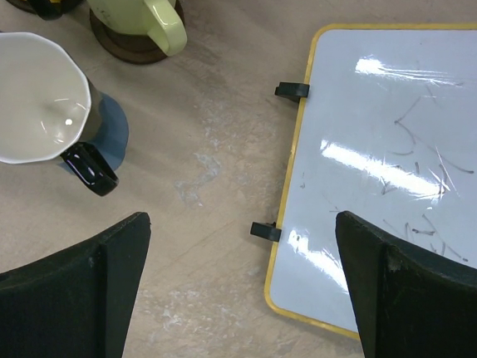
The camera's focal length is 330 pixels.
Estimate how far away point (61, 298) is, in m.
0.079
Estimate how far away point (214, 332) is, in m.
0.348
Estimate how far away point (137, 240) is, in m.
0.133
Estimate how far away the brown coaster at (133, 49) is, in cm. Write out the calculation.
True size ≈ 7.1 cm
Edges: (92, 28), (160, 60)
Size in pixels = √((160 - 92)² + (60 - 28)²) = 75 px
Depth = focal length · true size / size in pixels = 330 · 7.1 / 75 = 31.2 cm
